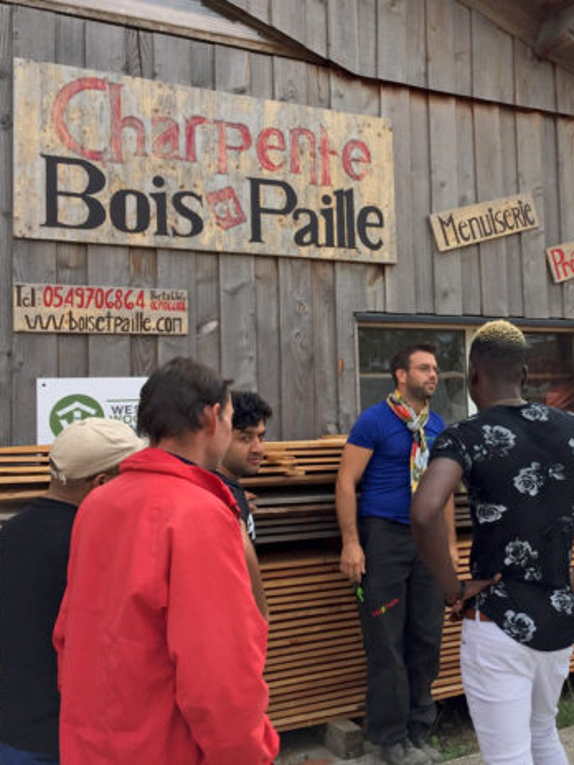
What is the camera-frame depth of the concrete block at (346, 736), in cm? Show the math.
Opposite edges: (323, 739), (364, 739)
True span across the line of sight ≈ 21.5 cm
Apparent span = 364 − 323 = 41 px
Focal length ≈ 840 px
Distance from the camera = focal length × true span ÷ apparent span = 840 × 21.5 ÷ 41 = 440.5 cm
